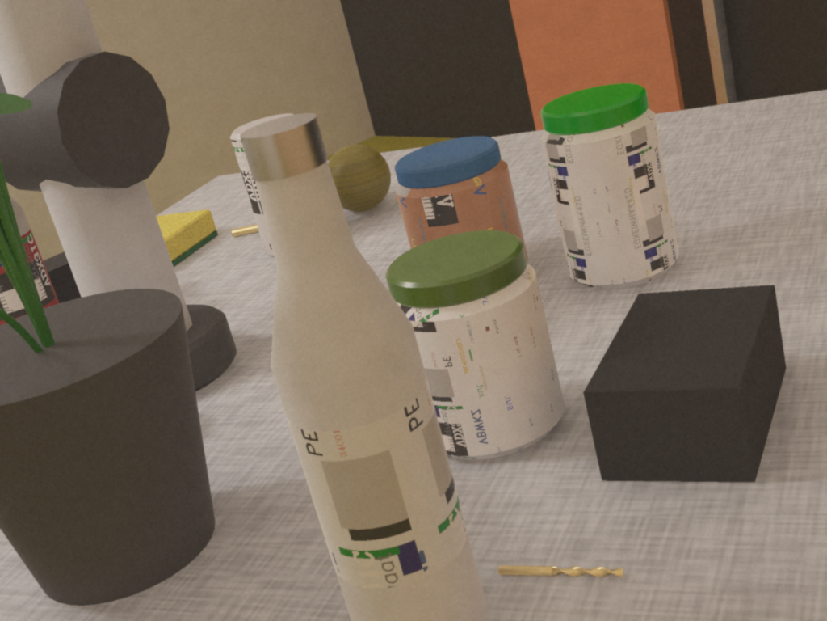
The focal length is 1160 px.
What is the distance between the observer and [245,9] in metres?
4.723

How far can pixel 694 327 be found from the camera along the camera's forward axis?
1.989 feet

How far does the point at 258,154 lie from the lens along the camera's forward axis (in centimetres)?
42.9

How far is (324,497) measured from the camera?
0.472 m

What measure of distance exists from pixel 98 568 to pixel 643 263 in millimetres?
420

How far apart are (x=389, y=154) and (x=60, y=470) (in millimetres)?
861

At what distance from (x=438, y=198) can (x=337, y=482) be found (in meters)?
0.413

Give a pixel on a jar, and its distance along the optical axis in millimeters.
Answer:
(480,341), 607 millimeters

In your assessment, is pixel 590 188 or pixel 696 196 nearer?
pixel 590 188

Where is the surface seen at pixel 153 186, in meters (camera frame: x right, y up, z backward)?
(-1.026, 0.490, -4.569)

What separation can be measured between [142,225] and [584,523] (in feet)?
1.337

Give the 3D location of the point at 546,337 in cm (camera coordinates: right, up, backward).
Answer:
(7.3, -1.5, -63.7)

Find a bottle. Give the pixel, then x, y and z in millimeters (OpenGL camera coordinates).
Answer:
[358,398], at (-21, -34, -447)

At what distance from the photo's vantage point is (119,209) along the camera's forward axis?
799 millimetres

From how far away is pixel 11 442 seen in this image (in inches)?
21.43

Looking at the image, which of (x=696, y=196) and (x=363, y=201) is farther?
(x=363, y=201)

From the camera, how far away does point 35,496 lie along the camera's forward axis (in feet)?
1.842

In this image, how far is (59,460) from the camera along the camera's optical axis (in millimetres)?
552

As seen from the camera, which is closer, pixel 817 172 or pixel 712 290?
pixel 712 290
